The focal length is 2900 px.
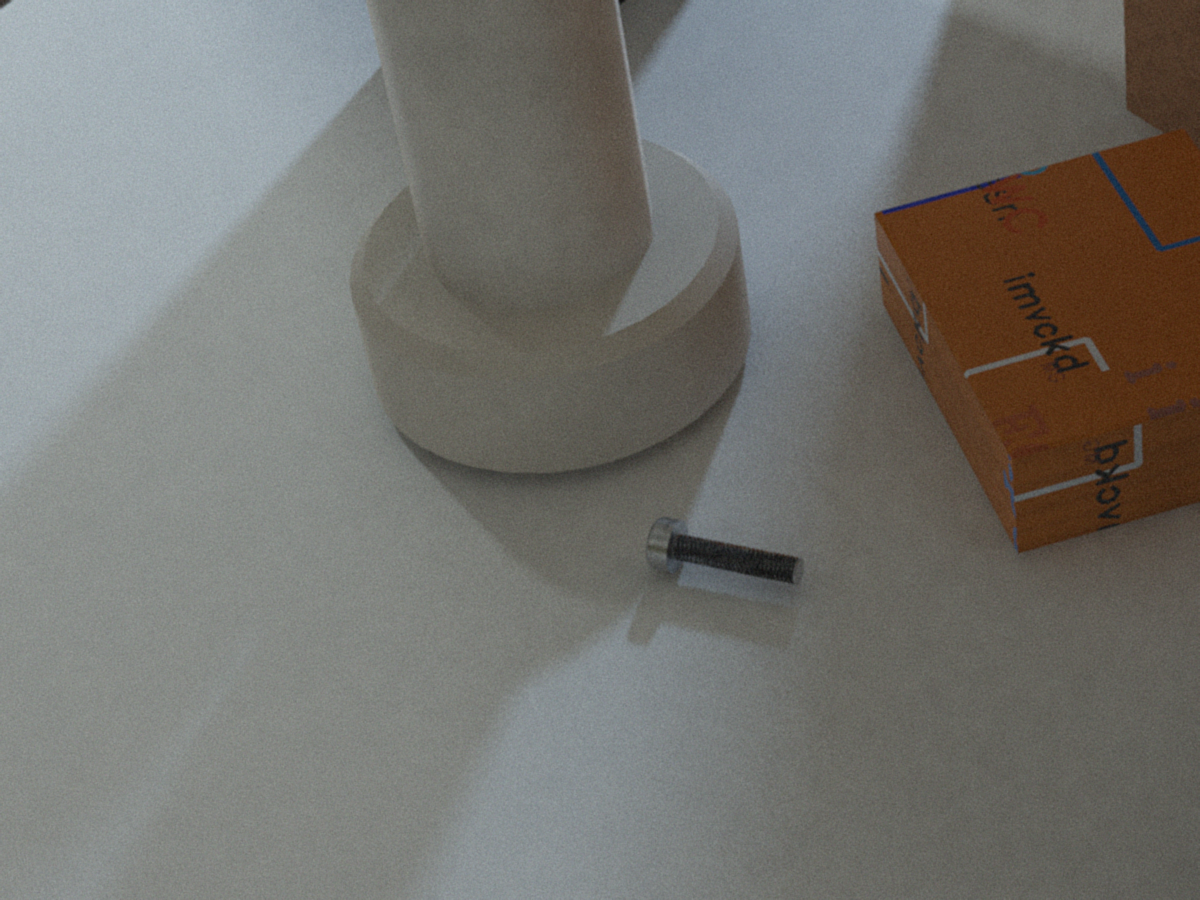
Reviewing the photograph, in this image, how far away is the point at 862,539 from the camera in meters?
0.610

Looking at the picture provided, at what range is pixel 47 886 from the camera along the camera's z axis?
0.571 metres

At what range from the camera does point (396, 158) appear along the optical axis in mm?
737

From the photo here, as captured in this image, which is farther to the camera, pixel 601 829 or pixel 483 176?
pixel 483 176

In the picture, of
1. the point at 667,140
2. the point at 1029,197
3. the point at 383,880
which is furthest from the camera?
the point at 667,140

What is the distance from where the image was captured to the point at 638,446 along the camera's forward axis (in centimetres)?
63.4

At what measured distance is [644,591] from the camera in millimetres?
608

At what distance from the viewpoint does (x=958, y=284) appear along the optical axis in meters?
0.623

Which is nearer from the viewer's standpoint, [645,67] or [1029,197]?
[1029,197]

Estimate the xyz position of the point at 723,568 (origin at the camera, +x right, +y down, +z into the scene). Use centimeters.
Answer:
(2.6, 2.5, 60.3)

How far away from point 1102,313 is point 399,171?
0.203 m

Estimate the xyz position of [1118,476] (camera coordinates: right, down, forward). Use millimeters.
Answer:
(106, 5, 592)

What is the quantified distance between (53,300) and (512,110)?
6.73 inches

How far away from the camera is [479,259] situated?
2.035ft

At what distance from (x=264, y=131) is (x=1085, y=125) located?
0.693ft

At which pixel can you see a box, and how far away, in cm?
(1061, 332), 60.7 cm

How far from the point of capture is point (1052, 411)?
58.9 centimetres

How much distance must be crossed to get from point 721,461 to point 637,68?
15.5 centimetres
